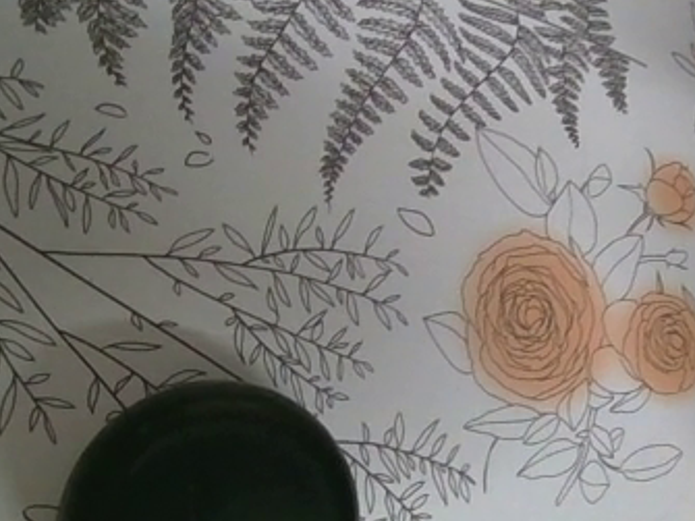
* **farther from lens, the surface at (254, 144) or the black round disc near (210, 519):** surface at (254, 144)
* **distance from the surface at (401, 391) to the black round disc near (210, 519) (centimetres):** 5.2
* **range delta the surface at (625, 345) minus the surface at (249, 275) (centimetres):** 3.3
* **the surface at (254, 351) distance from viewpoint (centimetres):** 15.7
* **depth reading for the surface at (401, 391) (centimetres):** 16.7
* **depth at the surface at (505, 428) (centimetres):** 17.5
